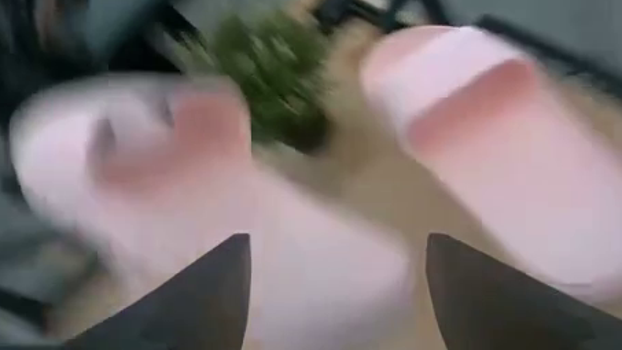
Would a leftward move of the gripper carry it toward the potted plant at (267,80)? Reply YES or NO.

YES.

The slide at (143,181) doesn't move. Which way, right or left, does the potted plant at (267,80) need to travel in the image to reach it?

left

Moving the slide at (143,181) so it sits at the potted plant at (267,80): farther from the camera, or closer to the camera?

farther

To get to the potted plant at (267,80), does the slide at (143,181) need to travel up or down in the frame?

up

